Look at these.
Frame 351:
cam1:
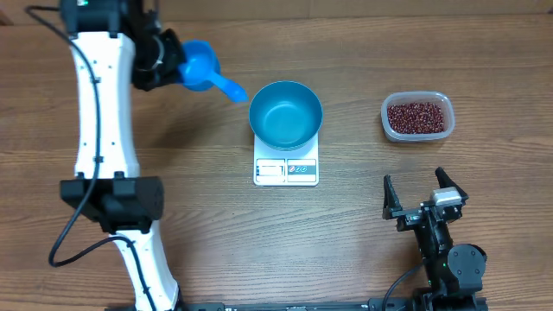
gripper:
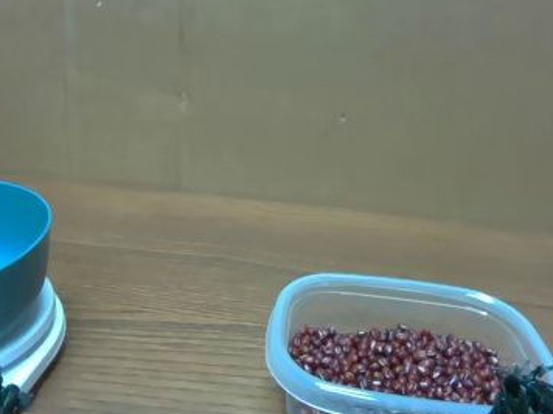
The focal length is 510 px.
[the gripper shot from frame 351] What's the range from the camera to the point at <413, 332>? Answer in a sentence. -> The point at <413, 332> lies at roughly 34.8cm from the camera.
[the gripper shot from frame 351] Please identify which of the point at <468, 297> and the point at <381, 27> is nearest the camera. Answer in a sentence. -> For the point at <468, 297> versus the point at <381, 27>, closer to the camera is the point at <468, 297>.
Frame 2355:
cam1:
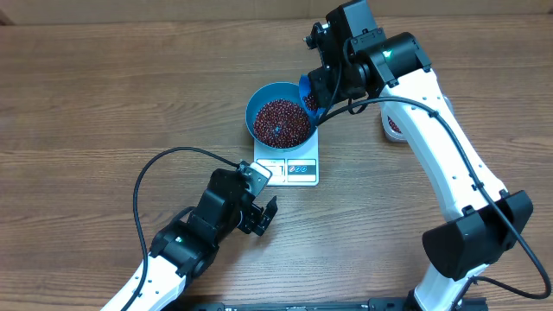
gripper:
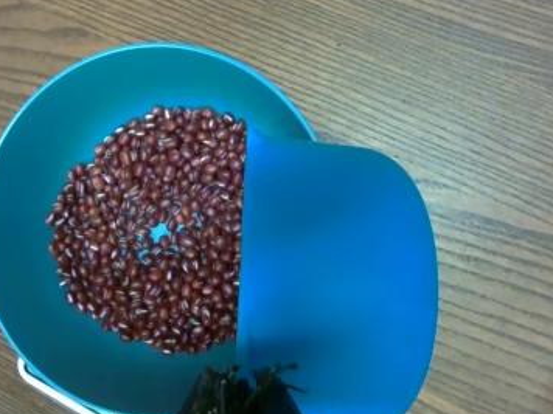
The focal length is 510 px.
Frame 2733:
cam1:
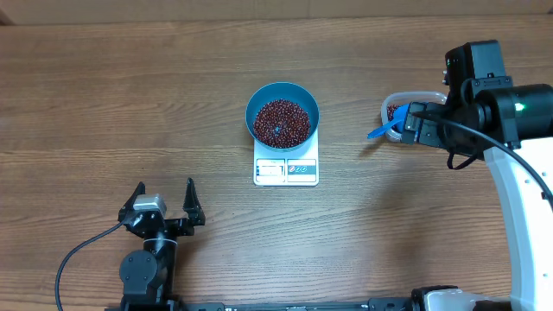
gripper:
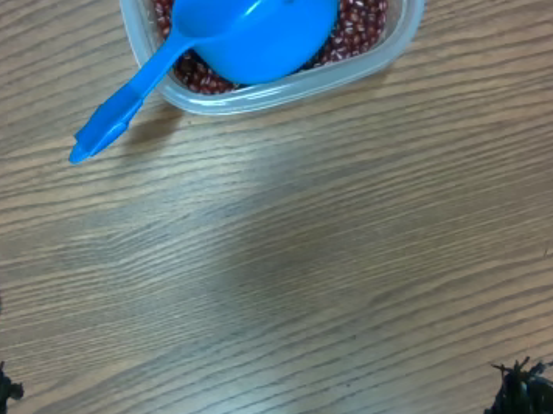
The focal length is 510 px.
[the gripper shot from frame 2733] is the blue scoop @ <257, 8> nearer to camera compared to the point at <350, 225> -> Yes.
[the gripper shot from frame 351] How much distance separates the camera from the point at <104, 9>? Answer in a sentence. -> The distance between the camera and the point at <104, 9> comes out to 57.1cm.
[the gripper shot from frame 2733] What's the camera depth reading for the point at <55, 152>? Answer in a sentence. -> The estimated depth of the point at <55, 152> from the camera is 34.0cm.
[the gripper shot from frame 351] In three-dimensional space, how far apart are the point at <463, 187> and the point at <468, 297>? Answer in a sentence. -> The segment joining the point at <463, 187> and the point at <468, 297> has a length of 29.8cm.
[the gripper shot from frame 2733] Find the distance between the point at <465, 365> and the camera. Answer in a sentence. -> The camera sees the point at <465, 365> at a depth of 36.7cm.
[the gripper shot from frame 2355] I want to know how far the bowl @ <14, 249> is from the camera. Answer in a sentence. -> The camera sees the bowl @ <14, 249> at a depth of 23.9cm.
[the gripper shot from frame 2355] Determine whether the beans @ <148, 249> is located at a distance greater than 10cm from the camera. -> Yes.
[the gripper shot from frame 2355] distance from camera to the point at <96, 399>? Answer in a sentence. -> Along the camera's viewing axis, the point at <96, 399> is 22.2cm out.
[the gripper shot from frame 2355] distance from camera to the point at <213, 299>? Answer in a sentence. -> The camera is separated from the point at <213, 299> by 26.6cm.
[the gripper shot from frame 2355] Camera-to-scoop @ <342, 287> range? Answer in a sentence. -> The depth at the scoop @ <342, 287> is 10.5cm.
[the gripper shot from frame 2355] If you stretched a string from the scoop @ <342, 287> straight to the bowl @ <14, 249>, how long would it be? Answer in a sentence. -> The direct distance between the scoop @ <342, 287> and the bowl @ <14, 249> works out to 19.4cm.
